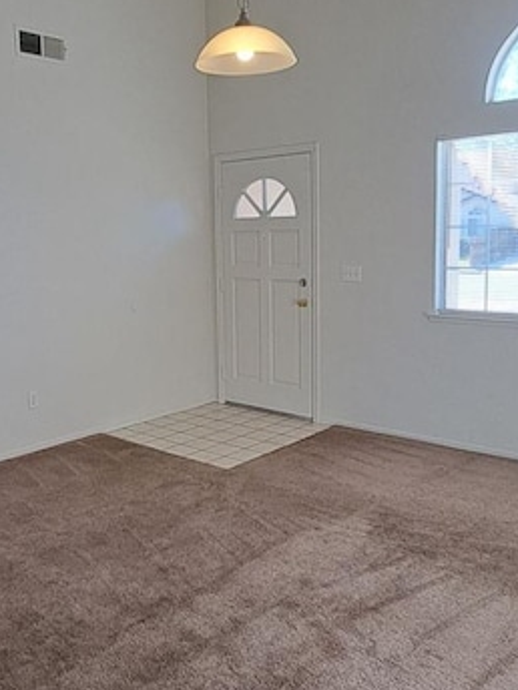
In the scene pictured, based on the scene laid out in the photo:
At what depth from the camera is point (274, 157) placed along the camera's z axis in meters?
5.64

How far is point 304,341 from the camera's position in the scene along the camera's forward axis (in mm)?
5731

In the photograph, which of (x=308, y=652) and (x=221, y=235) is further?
(x=221, y=235)

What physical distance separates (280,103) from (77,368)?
262 centimetres

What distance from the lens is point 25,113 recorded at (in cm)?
469

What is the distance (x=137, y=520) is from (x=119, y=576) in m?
0.63

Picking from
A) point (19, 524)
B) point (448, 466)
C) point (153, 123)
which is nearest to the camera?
point (19, 524)

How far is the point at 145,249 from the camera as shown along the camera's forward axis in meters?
5.70

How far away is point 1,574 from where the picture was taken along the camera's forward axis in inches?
130

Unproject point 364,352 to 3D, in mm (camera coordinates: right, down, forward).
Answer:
(800, 28, 5369)

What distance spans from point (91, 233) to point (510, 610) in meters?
3.79

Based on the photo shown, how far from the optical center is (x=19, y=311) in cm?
486

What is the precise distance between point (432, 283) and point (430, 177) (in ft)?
2.42

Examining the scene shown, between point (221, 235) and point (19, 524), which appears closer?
point (19, 524)

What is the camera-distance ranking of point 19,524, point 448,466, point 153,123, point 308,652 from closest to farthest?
point 308,652 → point 19,524 → point 448,466 → point 153,123

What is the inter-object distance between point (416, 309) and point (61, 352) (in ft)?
8.56

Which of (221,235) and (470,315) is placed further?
(221,235)

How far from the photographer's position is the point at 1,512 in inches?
158

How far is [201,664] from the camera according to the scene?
8.56 feet

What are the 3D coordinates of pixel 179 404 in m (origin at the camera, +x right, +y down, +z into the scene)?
(-0.70, 0.49, 6.18)

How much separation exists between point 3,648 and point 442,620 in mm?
1703

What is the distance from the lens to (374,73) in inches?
195

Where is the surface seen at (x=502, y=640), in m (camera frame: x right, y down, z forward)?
(0.92, 1.10, 2.74)
